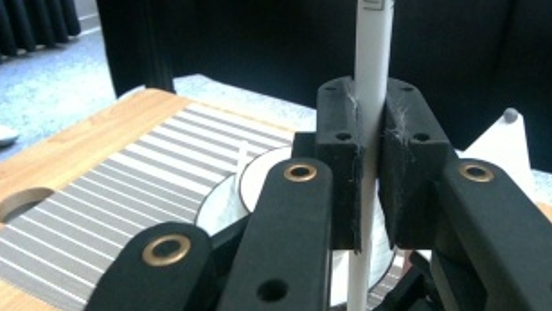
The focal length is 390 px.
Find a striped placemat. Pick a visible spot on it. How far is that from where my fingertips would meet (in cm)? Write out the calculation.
Where the fingertips would meet: at (364, 106), depth ~ 11.2 cm
Striped placemat: at (54, 247), depth ~ 33.9 cm
Ahead = object depth - fingertip depth = 33.9 - 11.2 = 22.7 cm
Right of the fingertips ~ -25.0 cm
Down from the fingertips ~ 12.7 cm
Total distance = sqrt(ahead**2 + right**2 + down**2) = sqrt(22.7**2 + (-25.0)**2 + 12.7**2) = 36.1 cm
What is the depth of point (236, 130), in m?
0.52
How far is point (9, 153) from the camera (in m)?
1.36
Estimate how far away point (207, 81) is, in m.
1.65
